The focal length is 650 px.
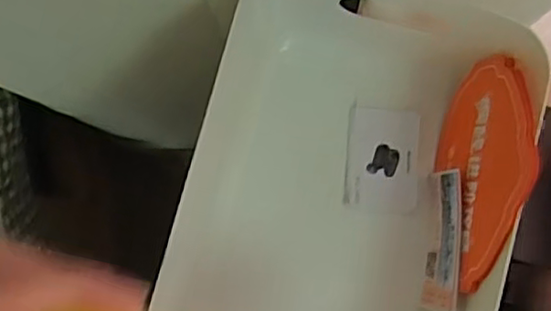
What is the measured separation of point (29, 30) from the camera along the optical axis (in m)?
0.865

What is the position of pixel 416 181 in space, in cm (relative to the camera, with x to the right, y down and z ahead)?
(10.9, 2.0, 49.7)

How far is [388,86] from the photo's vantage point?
502 millimetres

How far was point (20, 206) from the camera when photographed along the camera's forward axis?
717mm

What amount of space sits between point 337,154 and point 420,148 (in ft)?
0.212

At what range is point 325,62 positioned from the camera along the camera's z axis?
0.502 meters

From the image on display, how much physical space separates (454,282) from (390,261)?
0.200ft

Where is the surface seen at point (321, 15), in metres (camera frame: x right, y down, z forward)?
(0.035, -0.107, 0.496)

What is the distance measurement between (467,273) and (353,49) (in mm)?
189

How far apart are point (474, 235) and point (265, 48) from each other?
20.4cm

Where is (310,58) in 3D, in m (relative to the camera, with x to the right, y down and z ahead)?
(0.027, -0.075, 0.500)

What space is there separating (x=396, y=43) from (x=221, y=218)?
0.190 meters

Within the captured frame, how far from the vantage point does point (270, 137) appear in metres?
0.498

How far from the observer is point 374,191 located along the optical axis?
500 millimetres

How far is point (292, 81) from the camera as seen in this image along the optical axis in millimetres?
499

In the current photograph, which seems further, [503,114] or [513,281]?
[513,281]

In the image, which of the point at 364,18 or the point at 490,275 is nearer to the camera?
the point at 490,275

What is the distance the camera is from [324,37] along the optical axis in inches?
19.65

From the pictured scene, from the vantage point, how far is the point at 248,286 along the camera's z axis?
1.578ft

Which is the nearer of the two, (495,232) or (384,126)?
(495,232)

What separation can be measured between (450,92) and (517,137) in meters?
0.110
